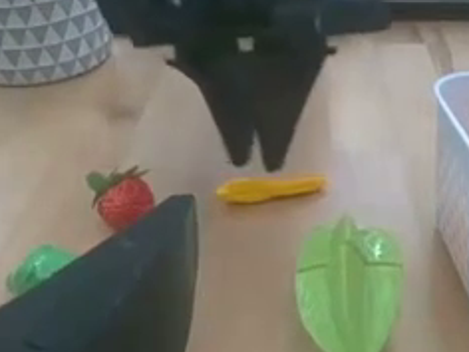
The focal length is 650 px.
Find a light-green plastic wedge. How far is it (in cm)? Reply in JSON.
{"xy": [348, 263], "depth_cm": 29.5}
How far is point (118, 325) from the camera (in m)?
0.065
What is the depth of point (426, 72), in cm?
55.4
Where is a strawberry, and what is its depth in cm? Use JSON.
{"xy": [124, 203], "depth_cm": 36.2}
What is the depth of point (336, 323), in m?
0.281
